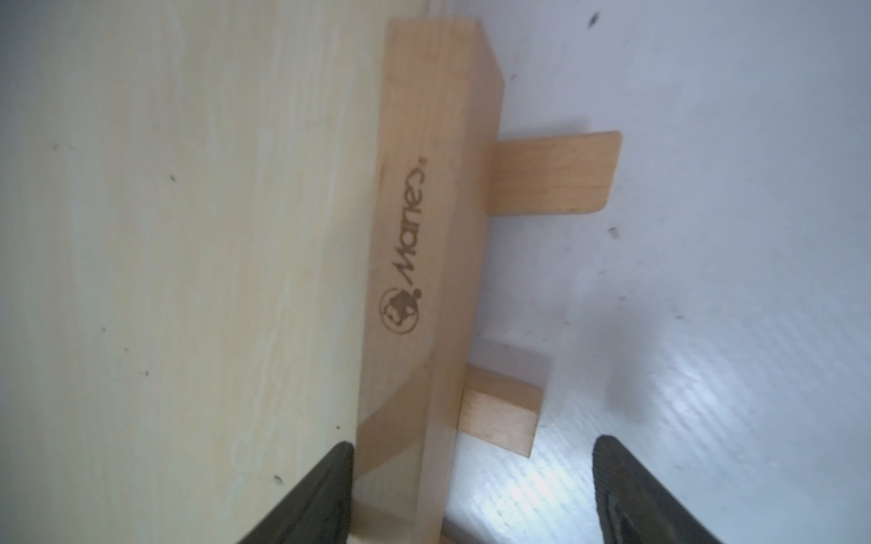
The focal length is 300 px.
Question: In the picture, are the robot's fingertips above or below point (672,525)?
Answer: Above.

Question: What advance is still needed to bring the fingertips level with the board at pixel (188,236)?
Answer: Around 8.8 centimetres.

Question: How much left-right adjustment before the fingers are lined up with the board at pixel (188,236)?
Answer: Left: 14.0 centimetres.

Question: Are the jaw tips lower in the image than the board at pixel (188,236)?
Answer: Yes.

